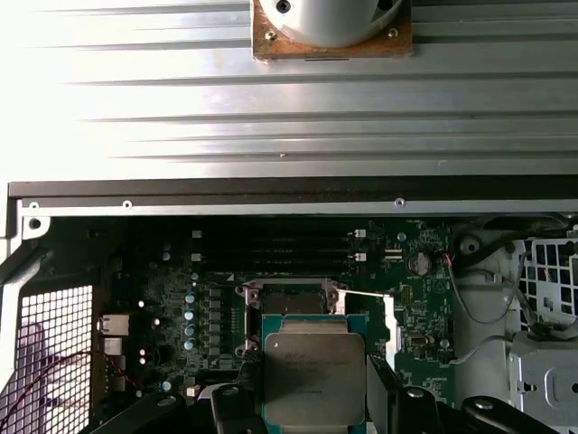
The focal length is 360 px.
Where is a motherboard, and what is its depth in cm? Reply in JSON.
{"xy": [205, 280], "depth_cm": 32.6}
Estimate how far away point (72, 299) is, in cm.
26.8
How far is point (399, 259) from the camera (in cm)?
32.2
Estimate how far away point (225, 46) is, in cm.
36.2
